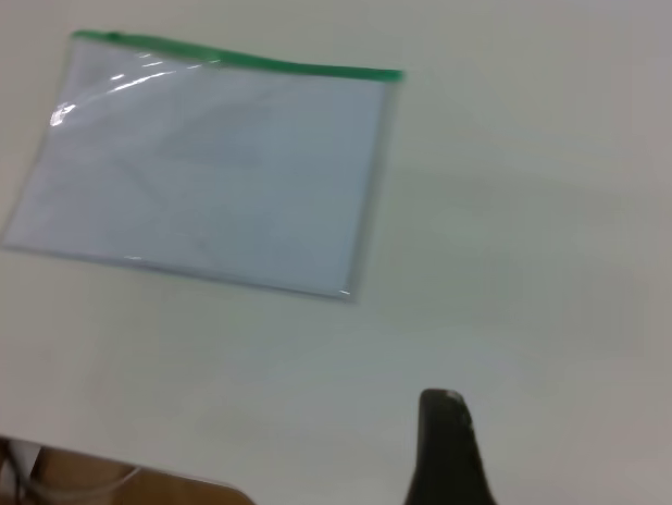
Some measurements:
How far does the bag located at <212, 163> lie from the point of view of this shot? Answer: 23.3 inches.
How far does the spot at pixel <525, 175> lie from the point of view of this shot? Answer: 21.9 inches.
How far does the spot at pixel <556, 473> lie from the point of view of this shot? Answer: 17.9 inches.
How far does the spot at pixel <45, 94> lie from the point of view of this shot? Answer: 25.6 inches.
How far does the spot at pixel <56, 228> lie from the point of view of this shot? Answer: 22.8 inches.
